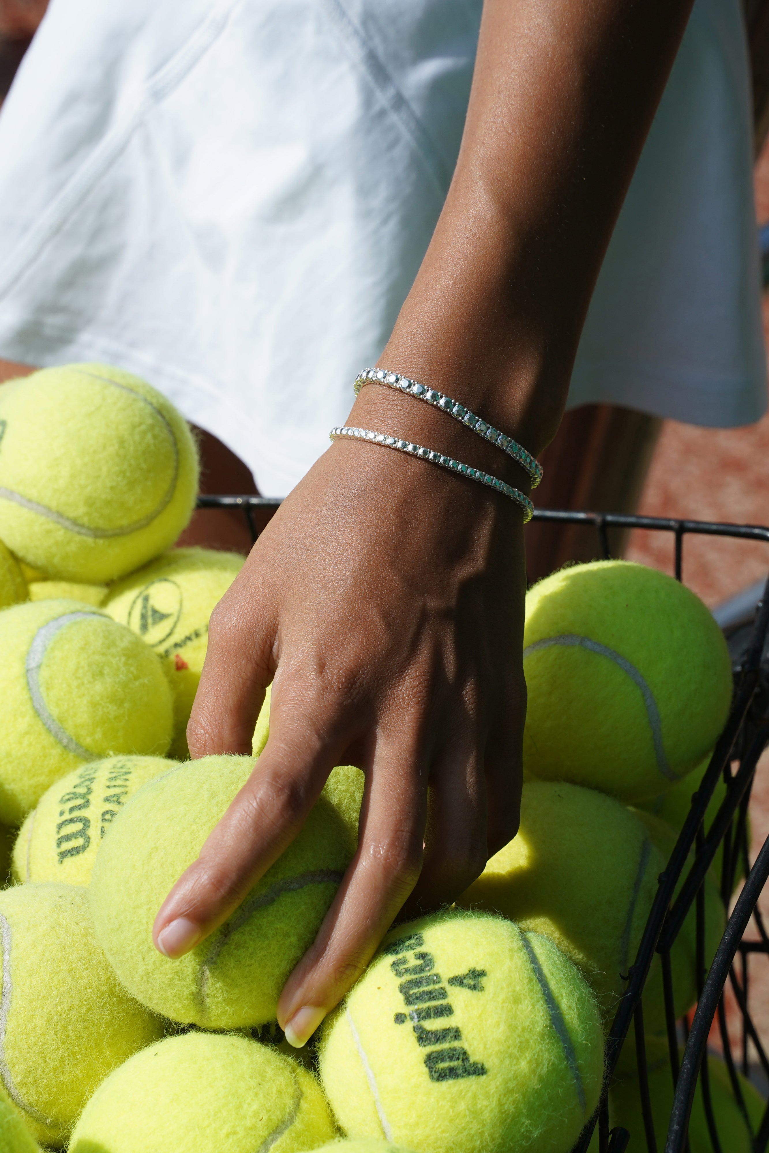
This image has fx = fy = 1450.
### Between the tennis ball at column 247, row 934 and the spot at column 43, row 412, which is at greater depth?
spot at column 43, row 412

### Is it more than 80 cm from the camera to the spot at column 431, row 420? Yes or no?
no

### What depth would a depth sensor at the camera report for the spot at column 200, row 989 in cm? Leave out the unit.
35

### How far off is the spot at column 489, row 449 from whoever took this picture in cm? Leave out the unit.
39

